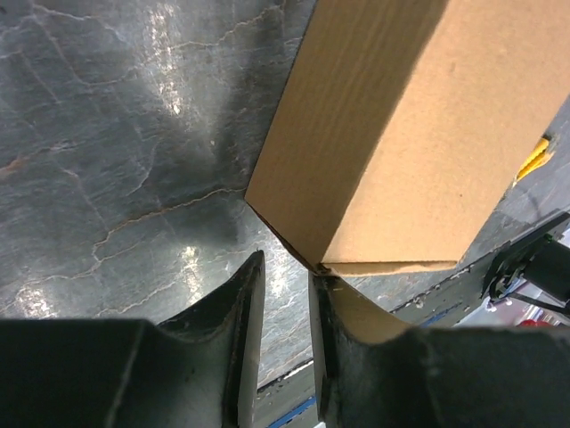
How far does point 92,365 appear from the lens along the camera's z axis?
0.032 metres

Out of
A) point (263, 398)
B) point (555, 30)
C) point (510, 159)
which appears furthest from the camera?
point (263, 398)

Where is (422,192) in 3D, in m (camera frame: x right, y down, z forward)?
(0.044, -0.007, 0.115)

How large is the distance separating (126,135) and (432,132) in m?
0.090

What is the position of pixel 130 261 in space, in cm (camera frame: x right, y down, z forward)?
(-5.7, 1.7, 12.4)

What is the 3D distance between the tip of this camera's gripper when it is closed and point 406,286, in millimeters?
175

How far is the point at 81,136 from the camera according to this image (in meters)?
0.095

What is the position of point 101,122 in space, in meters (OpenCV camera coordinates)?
(-0.052, -0.025, 0.096)

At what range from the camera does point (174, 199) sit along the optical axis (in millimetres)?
122

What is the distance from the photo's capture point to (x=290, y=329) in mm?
216

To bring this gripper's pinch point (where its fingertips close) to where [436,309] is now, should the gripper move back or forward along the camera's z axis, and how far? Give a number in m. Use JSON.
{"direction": "forward", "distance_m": 0.221}

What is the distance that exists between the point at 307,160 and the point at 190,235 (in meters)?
0.055

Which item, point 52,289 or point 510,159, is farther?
point 510,159

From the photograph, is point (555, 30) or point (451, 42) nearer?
point (451, 42)

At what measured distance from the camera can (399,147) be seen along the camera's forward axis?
99 mm

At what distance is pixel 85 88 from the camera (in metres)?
0.090

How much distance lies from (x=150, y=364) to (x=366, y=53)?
0.094 m

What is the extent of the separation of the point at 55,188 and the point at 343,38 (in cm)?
9.4

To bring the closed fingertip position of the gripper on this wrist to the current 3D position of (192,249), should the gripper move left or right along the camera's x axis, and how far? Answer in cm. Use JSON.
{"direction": "left", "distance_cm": 3.6}

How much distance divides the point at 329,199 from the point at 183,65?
0.058 m

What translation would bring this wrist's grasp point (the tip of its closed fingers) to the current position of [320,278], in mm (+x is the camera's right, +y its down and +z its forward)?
(12, 1, -39)

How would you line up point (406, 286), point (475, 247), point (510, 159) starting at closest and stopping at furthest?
1. point (510, 159)
2. point (406, 286)
3. point (475, 247)

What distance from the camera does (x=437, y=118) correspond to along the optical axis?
0.101 meters

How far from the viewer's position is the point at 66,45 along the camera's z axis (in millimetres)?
83

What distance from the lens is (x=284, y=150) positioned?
0.122m

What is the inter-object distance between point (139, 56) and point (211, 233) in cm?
6.9

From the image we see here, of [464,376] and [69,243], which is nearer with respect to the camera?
[464,376]
